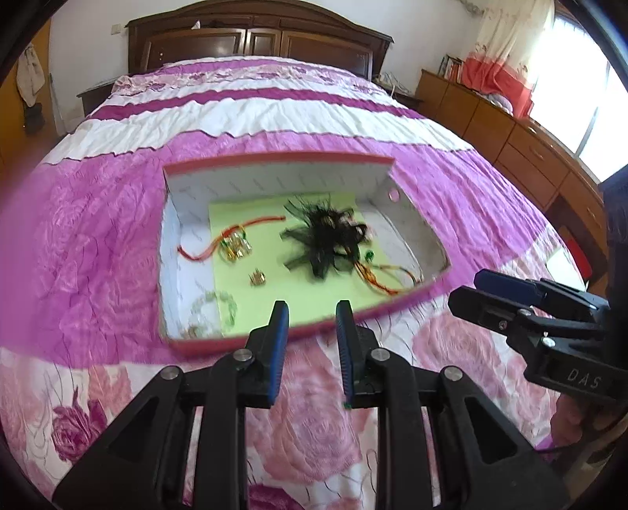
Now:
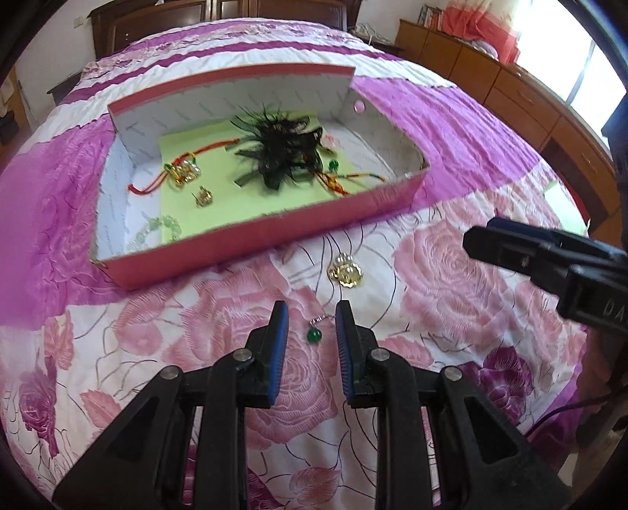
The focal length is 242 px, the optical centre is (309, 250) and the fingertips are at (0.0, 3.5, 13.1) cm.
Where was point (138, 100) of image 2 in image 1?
[195, 166]
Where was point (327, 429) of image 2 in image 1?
[355, 470]
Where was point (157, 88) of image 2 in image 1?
[215, 159]
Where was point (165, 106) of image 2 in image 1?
[220, 176]
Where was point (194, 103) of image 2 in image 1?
[248, 178]
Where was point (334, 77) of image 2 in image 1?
[376, 166]
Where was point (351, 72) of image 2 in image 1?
[391, 162]
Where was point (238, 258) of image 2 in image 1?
[292, 339]
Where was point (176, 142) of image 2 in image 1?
[225, 210]
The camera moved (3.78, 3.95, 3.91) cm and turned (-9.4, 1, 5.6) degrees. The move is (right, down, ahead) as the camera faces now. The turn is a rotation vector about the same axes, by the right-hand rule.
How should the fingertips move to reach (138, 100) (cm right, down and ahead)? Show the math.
Same point in image 1: (195, 166)
Lens distortion: too large to triangulate
Depth by eye ~ 15.2 cm
Right of the camera ~ -16.3 cm
Down from the camera ~ -14.3 cm
Offset = (right, down, depth) - fingertips = (-16.3, -14.3, 15.2) - (0.0, 3.5, 13.1) = (-16.3, -17.8, 2.1) cm
If I closed now, would that point be between the fingertips? no
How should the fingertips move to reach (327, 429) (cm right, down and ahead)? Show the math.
Same point in image 1: (355, 470)
Lens distortion: too large to triangulate
Depth by eye ~ 11.2 cm
Right of the camera ~ 1.0 cm
Down from the camera ~ 10.4 cm
Offset = (right, down, depth) - fingertips = (1.0, 10.4, 11.2) - (0.0, 3.5, 13.1) = (1.0, 6.9, -1.9) cm
If I closed now, would that point be between the fingertips? no
